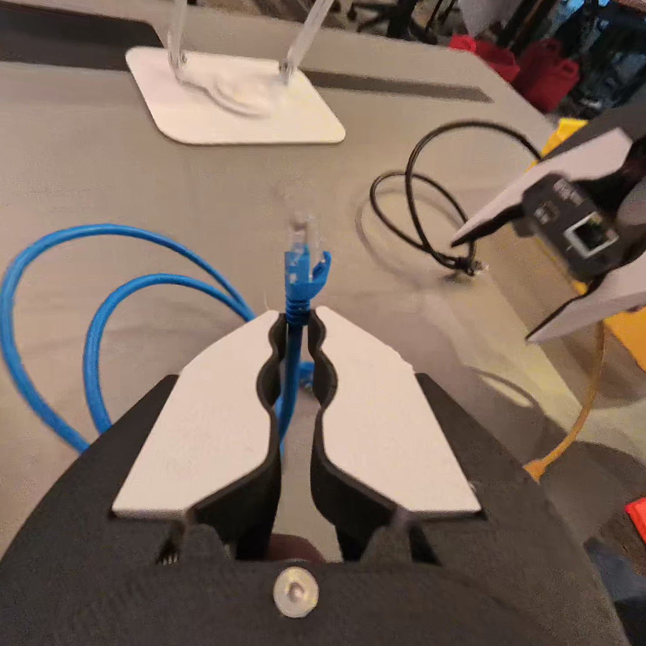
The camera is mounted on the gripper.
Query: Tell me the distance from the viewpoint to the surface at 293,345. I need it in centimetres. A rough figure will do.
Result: about 14cm
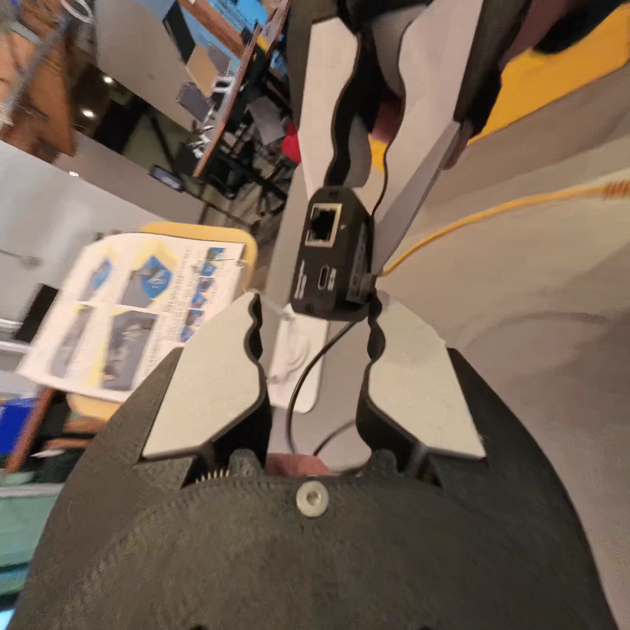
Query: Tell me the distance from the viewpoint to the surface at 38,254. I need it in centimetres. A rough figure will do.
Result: about 344cm
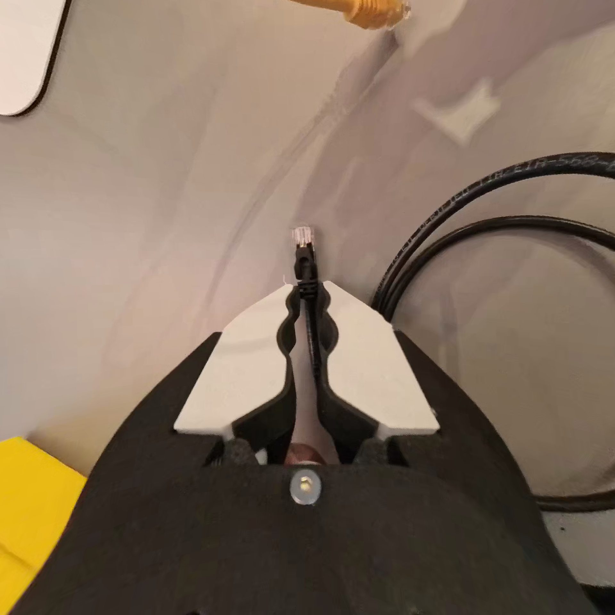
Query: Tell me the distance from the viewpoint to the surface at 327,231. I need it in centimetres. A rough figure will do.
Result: about 15cm
